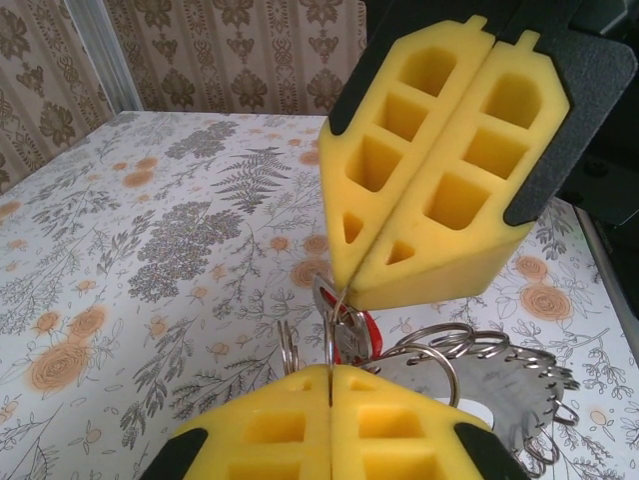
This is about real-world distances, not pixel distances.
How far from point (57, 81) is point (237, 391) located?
2.040 feet

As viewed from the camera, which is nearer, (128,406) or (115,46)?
(128,406)

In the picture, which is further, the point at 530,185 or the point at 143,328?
the point at 143,328

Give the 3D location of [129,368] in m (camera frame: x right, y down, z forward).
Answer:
(-0.152, 0.100, 0.303)

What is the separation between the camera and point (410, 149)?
0.279ft

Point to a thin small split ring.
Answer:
(329, 340)

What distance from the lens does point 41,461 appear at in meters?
0.255

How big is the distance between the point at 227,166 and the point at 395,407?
0.499 metres

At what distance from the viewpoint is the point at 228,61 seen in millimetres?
666

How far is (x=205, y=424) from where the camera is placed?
0.216 ft

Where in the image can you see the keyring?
[519, 375]

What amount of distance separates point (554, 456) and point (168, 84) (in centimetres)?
77.6

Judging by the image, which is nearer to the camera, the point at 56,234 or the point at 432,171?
the point at 432,171

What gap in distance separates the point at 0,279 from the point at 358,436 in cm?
46.7

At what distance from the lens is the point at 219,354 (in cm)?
30.8

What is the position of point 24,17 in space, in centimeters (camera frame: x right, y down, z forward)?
(-43.7, -32.6, 56.6)

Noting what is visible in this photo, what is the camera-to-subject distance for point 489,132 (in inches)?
3.17

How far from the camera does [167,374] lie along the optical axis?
29.7 centimetres

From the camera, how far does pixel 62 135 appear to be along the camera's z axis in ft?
2.098
